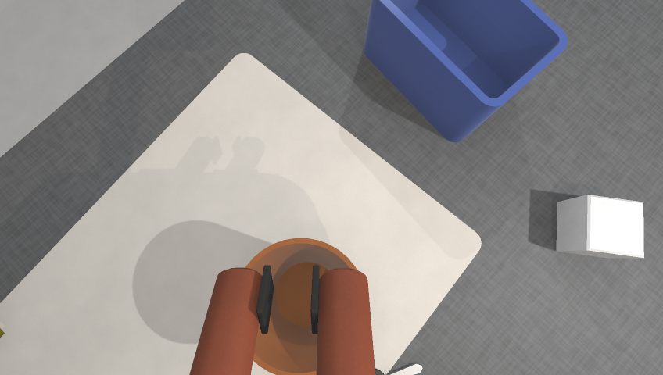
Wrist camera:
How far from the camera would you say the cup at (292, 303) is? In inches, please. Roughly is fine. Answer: 11 in.
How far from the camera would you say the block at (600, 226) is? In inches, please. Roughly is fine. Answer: 10 in.
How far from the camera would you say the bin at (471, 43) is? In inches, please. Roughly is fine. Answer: 13 in.
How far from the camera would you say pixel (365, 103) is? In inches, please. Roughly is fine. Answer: 13 in.
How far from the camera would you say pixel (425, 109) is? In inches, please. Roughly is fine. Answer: 12 in.
